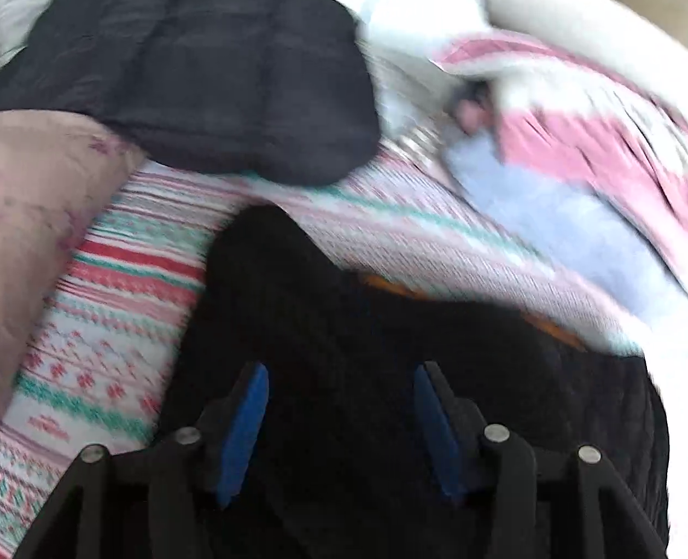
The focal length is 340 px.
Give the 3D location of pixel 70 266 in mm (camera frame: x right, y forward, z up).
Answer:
(-257, 243, 15)

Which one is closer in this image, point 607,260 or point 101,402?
point 101,402

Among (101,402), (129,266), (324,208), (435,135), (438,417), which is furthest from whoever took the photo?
(435,135)

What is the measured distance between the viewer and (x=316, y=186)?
1.222 feet

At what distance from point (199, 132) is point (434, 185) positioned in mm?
322

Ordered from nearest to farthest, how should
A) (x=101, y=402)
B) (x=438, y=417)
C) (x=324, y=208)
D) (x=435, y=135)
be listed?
(x=438, y=417), (x=101, y=402), (x=324, y=208), (x=435, y=135)

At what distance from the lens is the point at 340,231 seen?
0.356 m

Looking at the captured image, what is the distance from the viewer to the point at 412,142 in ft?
1.599

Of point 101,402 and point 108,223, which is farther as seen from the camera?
point 108,223

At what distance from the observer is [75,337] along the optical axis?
0.694 ft

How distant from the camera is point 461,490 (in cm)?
6.1

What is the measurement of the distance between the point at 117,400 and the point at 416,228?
0.353 m

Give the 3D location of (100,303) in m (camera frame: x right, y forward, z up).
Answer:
(-0.208, 0.236, -0.019)

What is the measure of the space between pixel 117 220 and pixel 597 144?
0.524 metres

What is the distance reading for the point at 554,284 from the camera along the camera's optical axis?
419mm

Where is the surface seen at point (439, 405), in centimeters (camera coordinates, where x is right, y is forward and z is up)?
(2.7, 8.7, -3.5)

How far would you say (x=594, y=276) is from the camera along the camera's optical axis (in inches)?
15.40

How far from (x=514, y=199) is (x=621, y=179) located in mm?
151

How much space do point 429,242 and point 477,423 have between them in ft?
1.072

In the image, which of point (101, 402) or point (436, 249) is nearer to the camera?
point (101, 402)

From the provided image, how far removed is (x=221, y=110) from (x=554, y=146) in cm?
36.5

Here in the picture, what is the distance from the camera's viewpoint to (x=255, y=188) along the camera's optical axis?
0.367 m

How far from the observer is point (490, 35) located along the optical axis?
1.188ft
